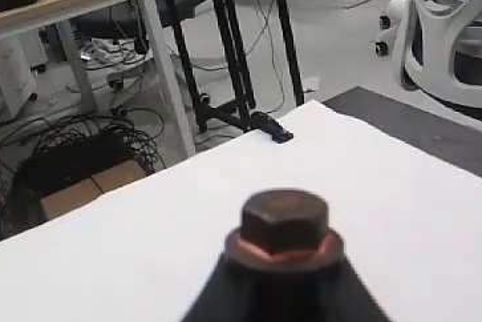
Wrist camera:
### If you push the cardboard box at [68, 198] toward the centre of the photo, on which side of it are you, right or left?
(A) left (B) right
A

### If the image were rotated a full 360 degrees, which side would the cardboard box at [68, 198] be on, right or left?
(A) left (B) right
A

